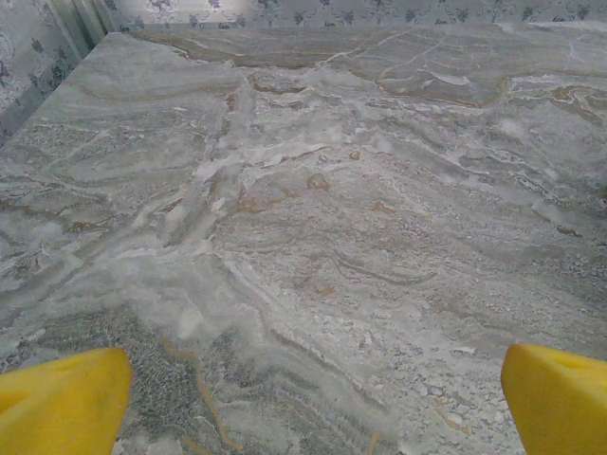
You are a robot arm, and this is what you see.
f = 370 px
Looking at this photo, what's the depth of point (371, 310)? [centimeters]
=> 17.4
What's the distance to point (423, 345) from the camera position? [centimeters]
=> 16.2
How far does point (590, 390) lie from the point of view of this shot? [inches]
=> 2.6
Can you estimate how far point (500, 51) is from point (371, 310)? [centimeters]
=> 27.6
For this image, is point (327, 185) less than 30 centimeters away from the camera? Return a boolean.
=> True
